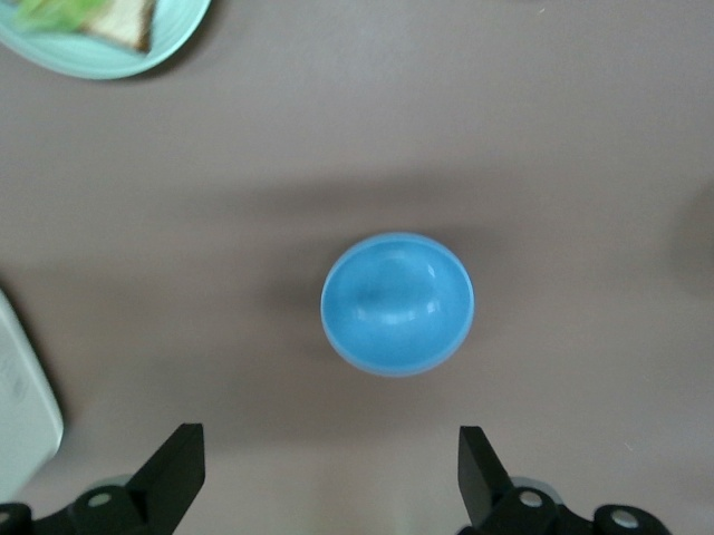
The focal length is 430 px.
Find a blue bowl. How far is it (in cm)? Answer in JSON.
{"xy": [397, 307], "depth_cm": 42.0}
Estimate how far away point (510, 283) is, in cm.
43.0
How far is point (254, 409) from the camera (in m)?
0.475
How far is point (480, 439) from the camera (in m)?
0.136
